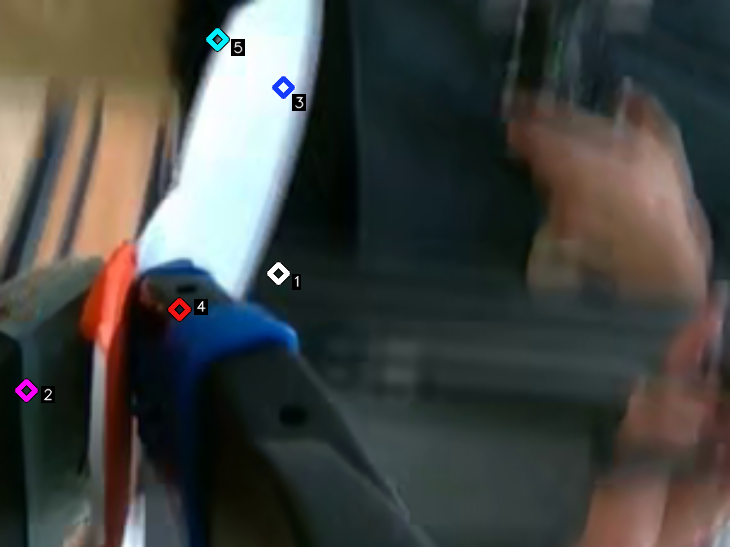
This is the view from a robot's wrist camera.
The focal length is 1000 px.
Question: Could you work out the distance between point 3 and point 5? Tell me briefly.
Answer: roughly 25 millimeters

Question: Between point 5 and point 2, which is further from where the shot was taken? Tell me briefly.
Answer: Point 5, it's more distant.

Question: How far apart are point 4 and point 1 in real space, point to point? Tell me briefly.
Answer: It's about 705 millimeters.

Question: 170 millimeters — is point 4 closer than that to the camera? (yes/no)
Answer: Yes.

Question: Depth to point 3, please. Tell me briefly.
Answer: 159 millimeters from the camera.

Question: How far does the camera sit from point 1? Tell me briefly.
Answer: 799 millimeters or so.

